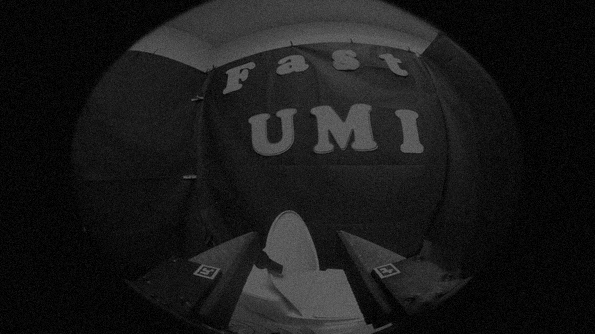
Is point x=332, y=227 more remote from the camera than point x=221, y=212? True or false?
false

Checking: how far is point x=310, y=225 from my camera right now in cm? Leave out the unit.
84.5

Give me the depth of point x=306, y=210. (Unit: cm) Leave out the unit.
84.9

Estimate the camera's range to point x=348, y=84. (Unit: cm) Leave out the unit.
83.7

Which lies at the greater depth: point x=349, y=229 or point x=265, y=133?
point x=265, y=133

